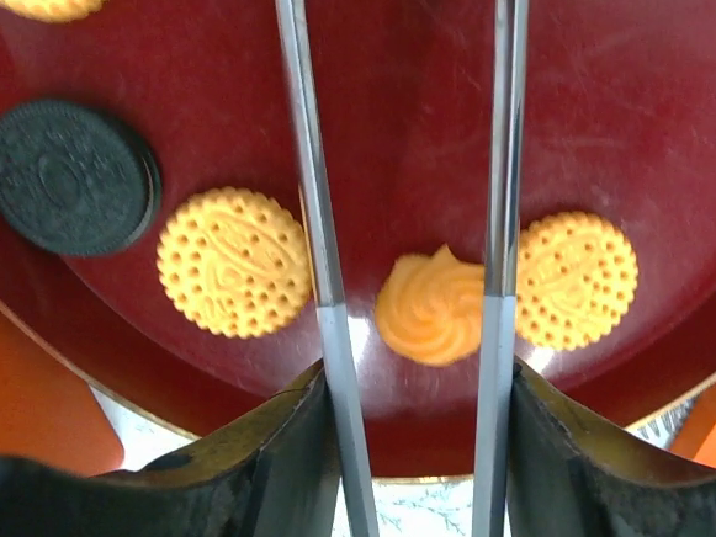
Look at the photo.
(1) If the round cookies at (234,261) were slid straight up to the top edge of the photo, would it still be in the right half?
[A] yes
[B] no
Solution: B
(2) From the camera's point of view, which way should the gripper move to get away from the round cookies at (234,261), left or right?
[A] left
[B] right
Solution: B
